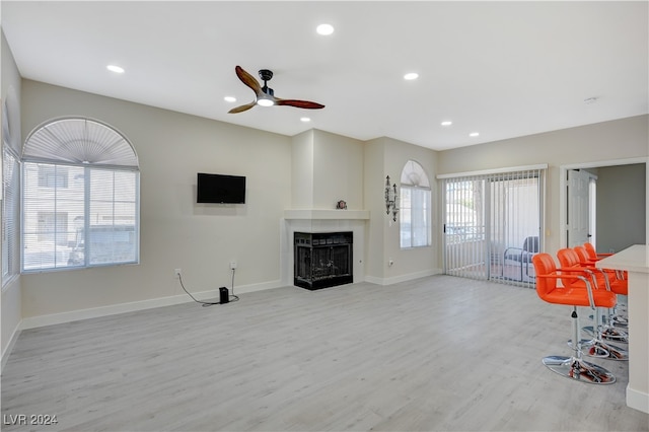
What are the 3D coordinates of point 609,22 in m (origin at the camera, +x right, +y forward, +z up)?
(2.23, 2.54, 1.51)

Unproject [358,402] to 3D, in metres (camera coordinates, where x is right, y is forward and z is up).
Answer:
(0.23, 2.21, -1.27)

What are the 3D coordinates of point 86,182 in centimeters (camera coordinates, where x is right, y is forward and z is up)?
(-296, 403, 42)

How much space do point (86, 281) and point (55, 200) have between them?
1.03m

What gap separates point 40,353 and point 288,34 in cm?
363

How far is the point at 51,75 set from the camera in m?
3.54

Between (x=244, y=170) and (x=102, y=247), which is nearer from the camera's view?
(x=102, y=247)

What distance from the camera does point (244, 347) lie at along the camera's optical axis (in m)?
3.13

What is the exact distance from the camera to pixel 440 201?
280 inches

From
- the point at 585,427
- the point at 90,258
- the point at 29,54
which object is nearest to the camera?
the point at 585,427

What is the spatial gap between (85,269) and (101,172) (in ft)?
4.00

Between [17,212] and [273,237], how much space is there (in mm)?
3312

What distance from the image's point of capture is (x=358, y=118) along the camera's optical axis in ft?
16.4

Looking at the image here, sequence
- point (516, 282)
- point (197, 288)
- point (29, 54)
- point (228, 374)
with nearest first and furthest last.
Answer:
1. point (228, 374)
2. point (29, 54)
3. point (197, 288)
4. point (516, 282)

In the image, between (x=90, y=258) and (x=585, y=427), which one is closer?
(x=585, y=427)

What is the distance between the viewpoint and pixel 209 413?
2.08 metres

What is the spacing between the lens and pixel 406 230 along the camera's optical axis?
6.55 metres

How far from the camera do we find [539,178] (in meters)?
5.68

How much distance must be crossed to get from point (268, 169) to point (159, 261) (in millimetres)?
2274

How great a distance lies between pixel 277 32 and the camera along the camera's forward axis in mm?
2697

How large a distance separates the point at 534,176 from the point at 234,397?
5.92m

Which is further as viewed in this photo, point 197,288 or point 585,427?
point 197,288

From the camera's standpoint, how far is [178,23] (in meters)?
2.58
